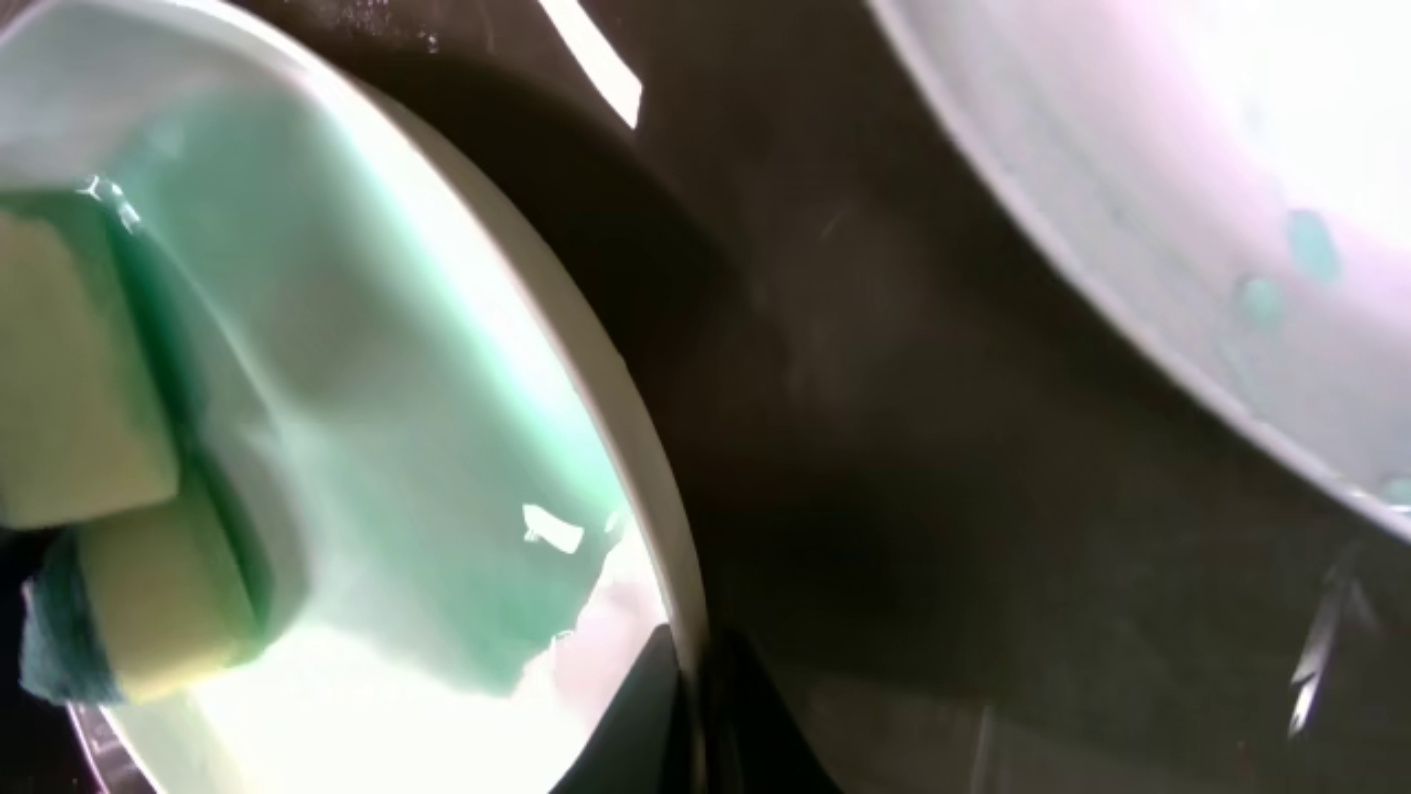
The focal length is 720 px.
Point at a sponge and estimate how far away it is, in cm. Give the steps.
Location: (139, 625)
Edge pixels: (85, 523), (162, 696)
Size in the image = √((162 - 85)² + (696 - 523)²) = 189 px
Real size ≈ 3.9 cm
Depth = focal length × real size / size in the image = 720 × 3.9 / 189 = 14.9 cm
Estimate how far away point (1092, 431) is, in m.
0.078
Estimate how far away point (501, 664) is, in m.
0.126
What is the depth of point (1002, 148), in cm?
7.5
